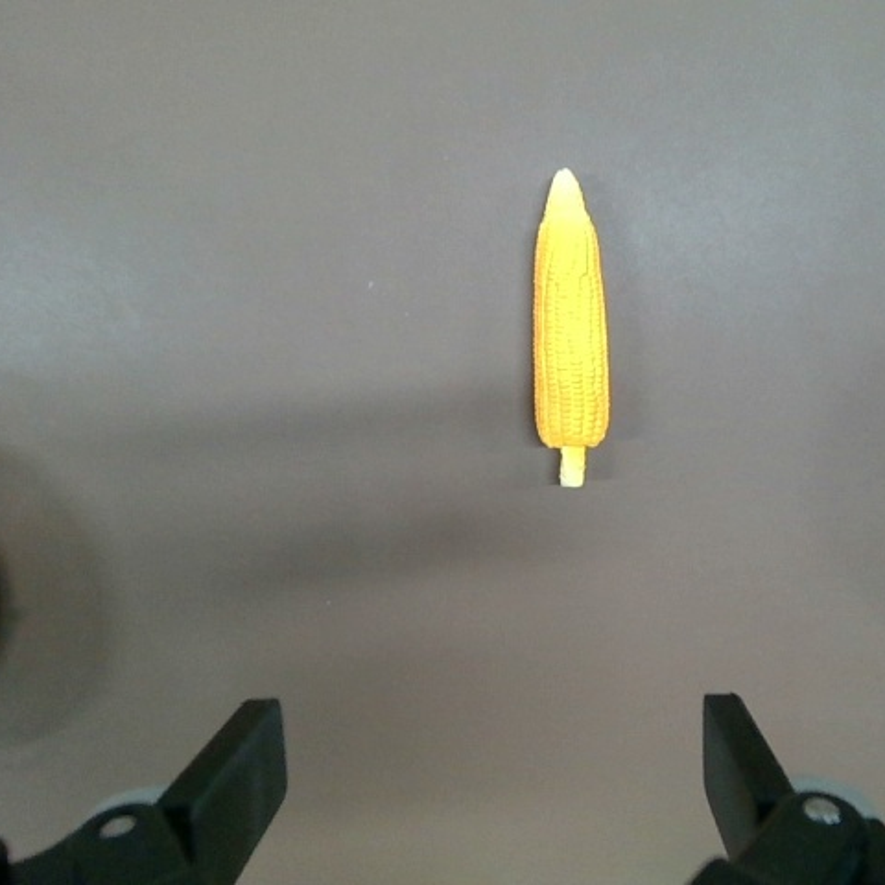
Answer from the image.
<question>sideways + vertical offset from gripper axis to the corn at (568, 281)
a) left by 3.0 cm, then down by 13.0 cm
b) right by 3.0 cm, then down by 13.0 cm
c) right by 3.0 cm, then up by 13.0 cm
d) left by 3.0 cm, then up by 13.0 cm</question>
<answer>c</answer>
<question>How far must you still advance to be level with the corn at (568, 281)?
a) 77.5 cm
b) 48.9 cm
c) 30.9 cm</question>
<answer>c</answer>
